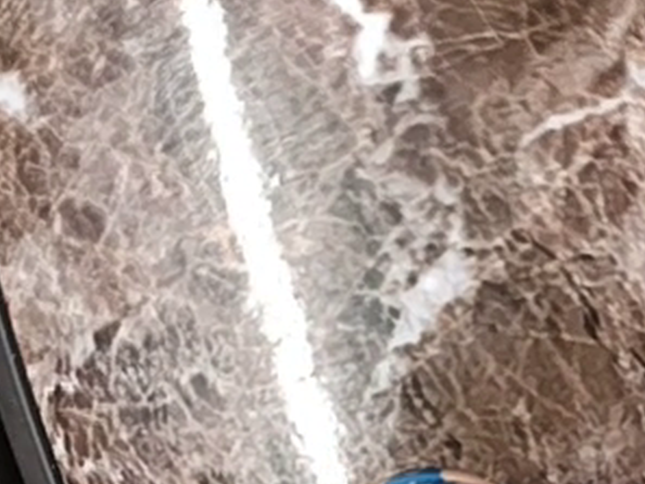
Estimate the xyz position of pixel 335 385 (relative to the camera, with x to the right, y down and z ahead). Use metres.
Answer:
(0.002, 0.025, 0.126)

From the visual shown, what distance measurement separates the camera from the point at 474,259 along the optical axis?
4.72 inches

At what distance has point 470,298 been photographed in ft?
0.395

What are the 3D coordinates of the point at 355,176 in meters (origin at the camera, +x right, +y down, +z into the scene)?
(0.005, -0.011, 0.124)

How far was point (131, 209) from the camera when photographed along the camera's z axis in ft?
0.439

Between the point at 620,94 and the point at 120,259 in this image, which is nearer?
the point at 620,94

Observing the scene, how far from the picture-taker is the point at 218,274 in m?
0.130

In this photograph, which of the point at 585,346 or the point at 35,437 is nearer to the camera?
the point at 585,346

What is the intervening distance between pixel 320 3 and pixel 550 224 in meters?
0.054

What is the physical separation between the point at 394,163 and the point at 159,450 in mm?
68

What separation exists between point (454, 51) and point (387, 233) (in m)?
0.032

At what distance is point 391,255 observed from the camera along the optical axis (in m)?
0.123

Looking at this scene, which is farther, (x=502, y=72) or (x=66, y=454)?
(x=66, y=454)

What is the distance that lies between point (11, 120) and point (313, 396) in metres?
0.080

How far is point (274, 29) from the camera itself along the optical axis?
0.126 meters

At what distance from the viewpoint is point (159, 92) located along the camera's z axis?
132 mm

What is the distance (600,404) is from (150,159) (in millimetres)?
90

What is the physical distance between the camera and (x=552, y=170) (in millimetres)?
116

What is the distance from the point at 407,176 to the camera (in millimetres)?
122

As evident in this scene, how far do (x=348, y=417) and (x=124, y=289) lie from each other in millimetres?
47

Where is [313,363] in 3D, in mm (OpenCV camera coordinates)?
(-2, 21, 127)
